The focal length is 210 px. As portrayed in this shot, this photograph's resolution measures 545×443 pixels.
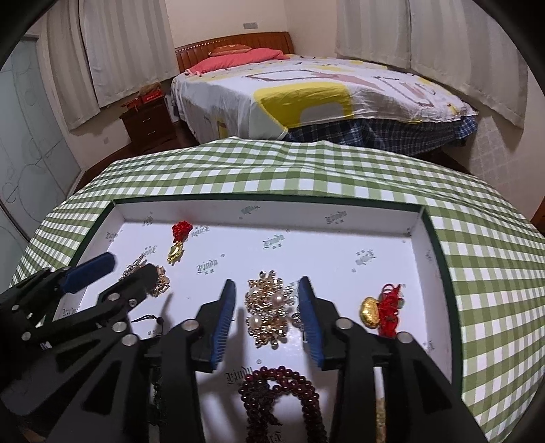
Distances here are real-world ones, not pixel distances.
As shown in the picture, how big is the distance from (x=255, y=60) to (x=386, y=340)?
205.0 cm

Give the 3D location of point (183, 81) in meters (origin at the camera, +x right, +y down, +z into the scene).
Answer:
(-0.589, -1.102, 1.124)

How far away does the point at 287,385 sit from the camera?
0.093 meters

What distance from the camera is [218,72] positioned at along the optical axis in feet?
3.903

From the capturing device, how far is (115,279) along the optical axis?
0.551ft

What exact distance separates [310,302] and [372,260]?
8.5 cm

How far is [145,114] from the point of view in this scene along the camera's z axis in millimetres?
1459

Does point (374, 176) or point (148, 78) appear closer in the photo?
point (374, 176)

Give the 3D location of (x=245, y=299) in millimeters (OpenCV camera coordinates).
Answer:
(-15, 47, 145)

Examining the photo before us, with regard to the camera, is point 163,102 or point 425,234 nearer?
point 425,234

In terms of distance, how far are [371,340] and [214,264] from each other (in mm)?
132

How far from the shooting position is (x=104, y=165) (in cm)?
172.2

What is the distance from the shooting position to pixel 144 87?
1.378 metres

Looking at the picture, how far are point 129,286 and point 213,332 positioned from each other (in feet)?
0.225

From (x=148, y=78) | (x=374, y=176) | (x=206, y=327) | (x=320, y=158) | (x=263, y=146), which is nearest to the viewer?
(x=206, y=327)

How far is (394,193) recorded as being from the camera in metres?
0.185

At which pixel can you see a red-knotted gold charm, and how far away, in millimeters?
[176, 244], 181 millimeters

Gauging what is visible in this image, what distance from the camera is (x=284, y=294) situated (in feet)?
0.461
